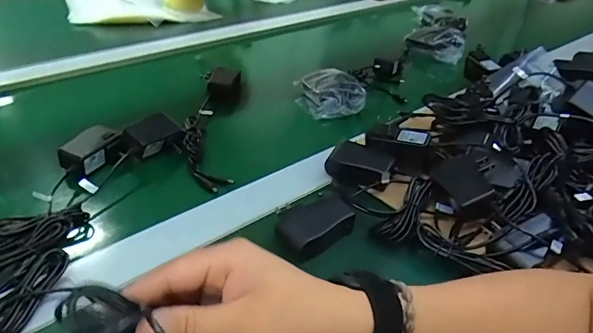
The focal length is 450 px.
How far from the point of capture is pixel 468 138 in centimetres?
54.0

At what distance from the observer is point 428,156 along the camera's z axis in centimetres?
50.6

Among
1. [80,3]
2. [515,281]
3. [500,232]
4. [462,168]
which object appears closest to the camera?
[515,281]

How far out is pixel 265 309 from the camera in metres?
0.221

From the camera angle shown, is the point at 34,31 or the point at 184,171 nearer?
the point at 184,171

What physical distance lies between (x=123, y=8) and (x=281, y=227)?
705 mm

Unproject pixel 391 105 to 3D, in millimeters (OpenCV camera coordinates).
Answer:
(160, -102, 751)

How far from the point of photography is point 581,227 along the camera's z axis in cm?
39.6

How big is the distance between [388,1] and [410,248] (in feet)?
2.985

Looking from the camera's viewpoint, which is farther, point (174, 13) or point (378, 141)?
point (174, 13)

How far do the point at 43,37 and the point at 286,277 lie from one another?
40.36 inches

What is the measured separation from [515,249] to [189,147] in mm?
367

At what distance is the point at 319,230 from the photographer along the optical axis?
1.361ft

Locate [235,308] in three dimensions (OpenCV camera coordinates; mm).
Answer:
(-30, 69, 218)

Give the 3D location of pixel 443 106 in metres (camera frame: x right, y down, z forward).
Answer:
(0.179, -0.073, 0.543)

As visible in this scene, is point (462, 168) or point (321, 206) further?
point (462, 168)

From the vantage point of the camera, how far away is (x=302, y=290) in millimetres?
229

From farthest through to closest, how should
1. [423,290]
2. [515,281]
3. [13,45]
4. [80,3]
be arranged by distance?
[13,45] > [80,3] > [515,281] > [423,290]

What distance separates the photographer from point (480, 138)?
53.7cm

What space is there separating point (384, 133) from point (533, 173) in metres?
0.158

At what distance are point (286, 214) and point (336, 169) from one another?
97 millimetres

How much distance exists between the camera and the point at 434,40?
0.872 m

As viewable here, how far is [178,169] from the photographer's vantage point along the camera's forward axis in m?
0.558
